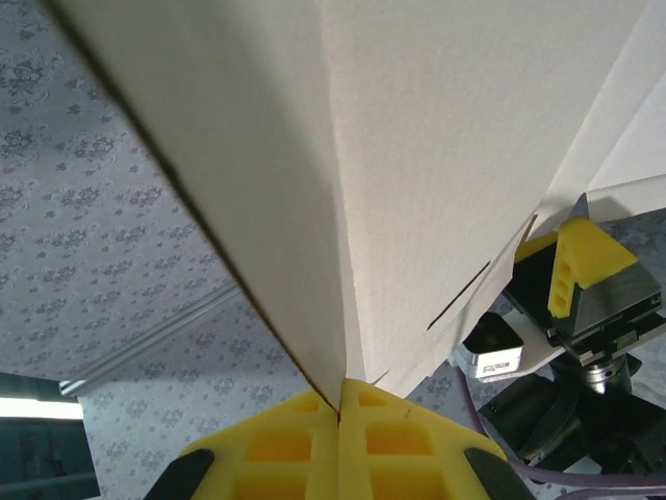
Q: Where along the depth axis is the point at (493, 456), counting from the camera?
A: 61 millimeters
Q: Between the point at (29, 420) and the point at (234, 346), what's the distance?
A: 2188 millimeters
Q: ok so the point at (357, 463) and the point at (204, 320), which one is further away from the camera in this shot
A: the point at (204, 320)
